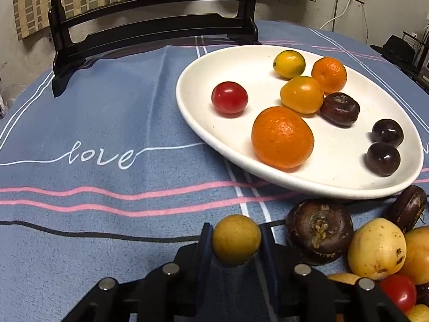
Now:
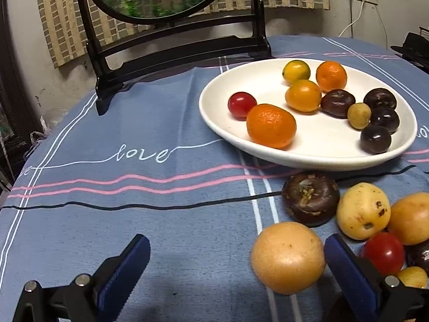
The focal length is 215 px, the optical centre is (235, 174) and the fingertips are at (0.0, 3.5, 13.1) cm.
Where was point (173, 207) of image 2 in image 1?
[146, 239]
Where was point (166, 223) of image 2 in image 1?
[140, 261]
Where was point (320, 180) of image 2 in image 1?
[336, 214]
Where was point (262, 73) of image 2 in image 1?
[249, 60]
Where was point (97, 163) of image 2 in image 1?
[47, 163]
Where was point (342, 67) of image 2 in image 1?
[343, 67]
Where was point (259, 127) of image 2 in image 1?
[270, 140]
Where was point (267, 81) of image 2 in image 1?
[254, 70]
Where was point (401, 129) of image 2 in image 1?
[409, 150]
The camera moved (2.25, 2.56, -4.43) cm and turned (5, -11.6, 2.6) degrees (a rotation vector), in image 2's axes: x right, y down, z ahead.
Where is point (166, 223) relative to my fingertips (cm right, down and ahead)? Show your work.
Same point in image 1: (140, 261)
Lens distortion: too large to triangulate
Estimated depth ≈ 15.6 cm
Right of the camera ≈ -5.3 cm
Down from the camera ≈ 3.8 cm
Offset = (right, down, depth) - fingertips = (-5.3, 3.8, 15.6) - (0.0, 3.5, 13.1) = (-5.3, 0.3, 2.5) cm
Between the fingers? no
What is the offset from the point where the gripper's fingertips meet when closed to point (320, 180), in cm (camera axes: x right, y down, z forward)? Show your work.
Same point in image 1: (336, 214)
Lens distortion: significant, but it mostly cancels in the depth
Without the rotation = (336, 214) rotated by (-5, 11.6, -2.6) degrees = (401, 234)
Disparity in x = 401 - 320 = 81 px
Pixels from centre = 401 - 235 = 166 px
Depth = (focal length * move right - pixels from centre * move ahead) / disparity = (215 * 2.25 - 166 * (-4.43)) / 81 = (483.75 - (-735.38)) / 81 = 1219.13 / 81 = 15.1 cm
Right of the camera ≈ 6.4 cm
Down from the camera ≈ 0.5 cm
Offset = (right, down, depth) - fingertips = (6.4, 0.5, 15.1) - (0.0, 3.5, 13.1) = (6.4, -3.0, 2.0) cm
Between the fingers? no
